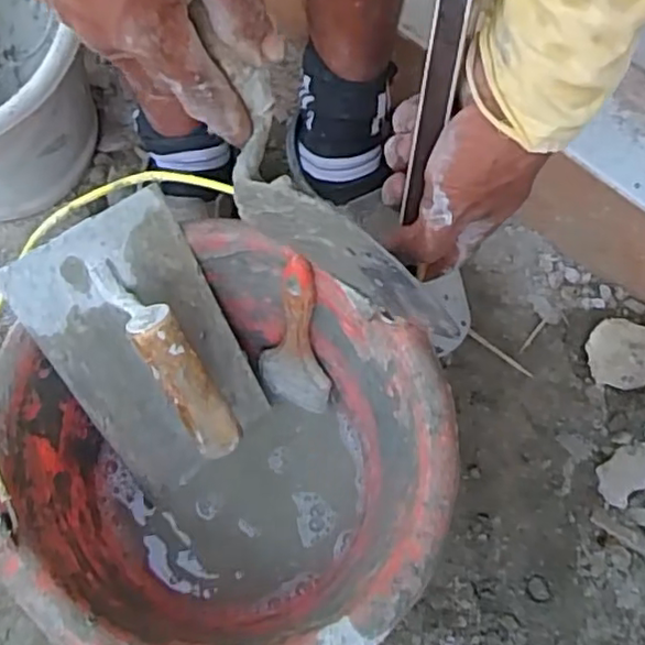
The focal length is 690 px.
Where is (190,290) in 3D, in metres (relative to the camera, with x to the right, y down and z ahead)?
(-0.095, -0.023, 0.496)

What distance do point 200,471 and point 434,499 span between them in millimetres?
210

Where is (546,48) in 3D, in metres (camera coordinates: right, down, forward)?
(0.099, -0.121, 0.307)

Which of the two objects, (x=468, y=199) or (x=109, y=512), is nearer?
(x=468, y=199)

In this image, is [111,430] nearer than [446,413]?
No

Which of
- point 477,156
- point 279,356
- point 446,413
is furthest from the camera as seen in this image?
point 279,356

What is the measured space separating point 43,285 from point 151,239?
76mm

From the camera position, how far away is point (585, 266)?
66.9cm

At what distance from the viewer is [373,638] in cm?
37.1

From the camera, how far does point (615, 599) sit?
558 mm

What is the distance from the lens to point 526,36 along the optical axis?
0.31 m

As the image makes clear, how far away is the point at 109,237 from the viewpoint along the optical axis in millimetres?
452

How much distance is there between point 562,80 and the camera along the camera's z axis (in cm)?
30.9

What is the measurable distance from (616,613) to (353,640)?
0.29 meters

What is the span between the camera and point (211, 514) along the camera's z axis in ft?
1.72

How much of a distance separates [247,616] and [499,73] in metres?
0.39

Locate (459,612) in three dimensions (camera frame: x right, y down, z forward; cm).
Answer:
(11.0, 23.3, 55.9)

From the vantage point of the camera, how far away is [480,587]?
563 millimetres

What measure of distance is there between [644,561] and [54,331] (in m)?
0.49

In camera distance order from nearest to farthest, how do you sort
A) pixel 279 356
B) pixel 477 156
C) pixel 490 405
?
pixel 477 156 < pixel 279 356 < pixel 490 405

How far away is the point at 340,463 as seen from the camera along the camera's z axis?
0.54m

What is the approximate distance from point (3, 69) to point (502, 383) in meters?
0.57

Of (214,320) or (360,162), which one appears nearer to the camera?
(214,320)
